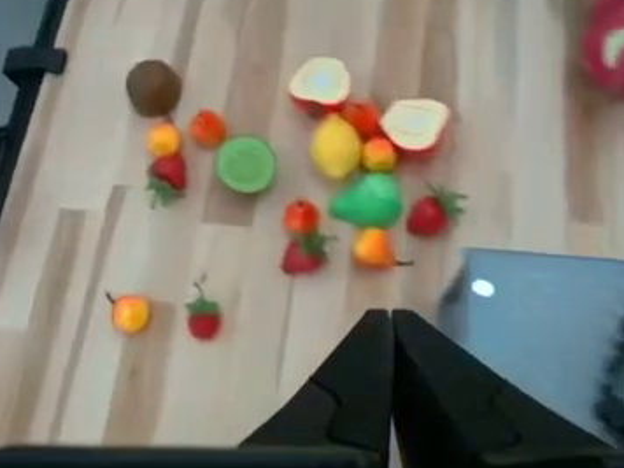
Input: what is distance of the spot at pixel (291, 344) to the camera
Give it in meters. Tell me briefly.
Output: Roughly 0.461 m from the viewpoint.
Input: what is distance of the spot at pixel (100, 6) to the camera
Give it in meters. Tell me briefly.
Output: Roughly 0.585 m from the viewpoint.
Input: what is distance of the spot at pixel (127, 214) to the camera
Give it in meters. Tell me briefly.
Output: Roughly 0.510 m from the viewpoint.
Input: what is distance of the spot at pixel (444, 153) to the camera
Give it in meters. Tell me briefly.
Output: Roughly 0.498 m from the viewpoint.
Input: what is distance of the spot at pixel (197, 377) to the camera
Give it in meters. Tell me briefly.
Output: Roughly 0.461 m from the viewpoint.
